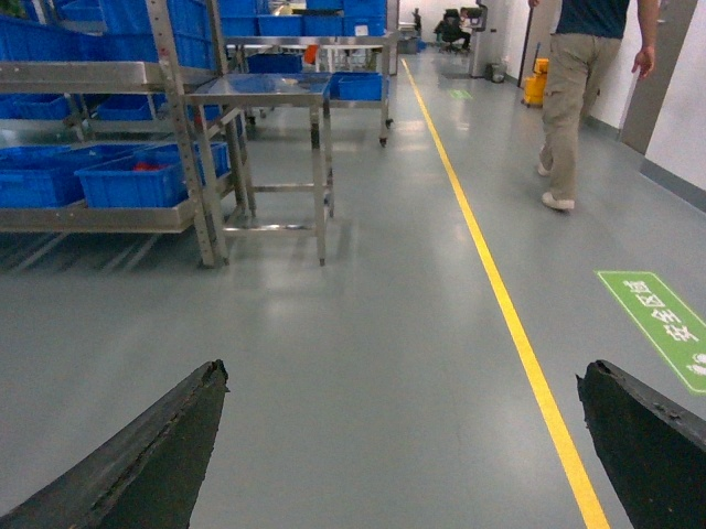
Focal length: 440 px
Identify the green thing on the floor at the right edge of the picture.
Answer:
It is a green rectangular floor marking with white characters on it.
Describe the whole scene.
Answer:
A wide, shiny grey floor stretches into the distance, with a yellow line running along it. Metal shelves holding blue bins and a metal table stand on the left, while a person in beige trousers walks along the right side near a white wall. Two dark gripper fingers reach in from the bottom corners.
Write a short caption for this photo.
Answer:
A person walks down a long grey-floored aisle in a storage or work area, seen from between two dark gripper fingers.
Does the point at (151, 22) fall at a range of less than 3.1 m from the camera? True or false?
Answer:
True.
